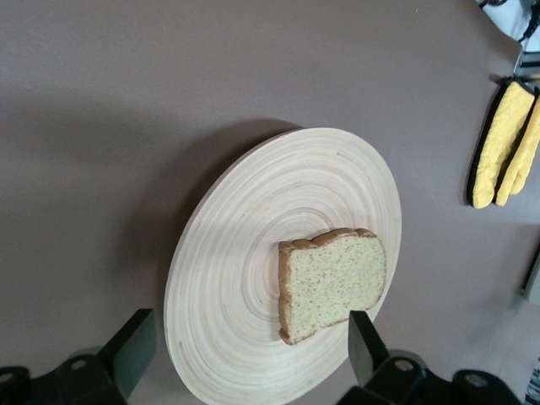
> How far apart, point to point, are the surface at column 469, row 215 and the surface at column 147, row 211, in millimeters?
612 mm
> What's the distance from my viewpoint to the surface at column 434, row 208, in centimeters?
54.7 cm
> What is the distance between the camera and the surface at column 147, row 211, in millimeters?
266 mm
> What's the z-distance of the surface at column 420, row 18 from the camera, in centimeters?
40.3 cm
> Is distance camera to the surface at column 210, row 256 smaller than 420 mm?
yes
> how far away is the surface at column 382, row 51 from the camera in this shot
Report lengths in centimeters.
37.8 cm
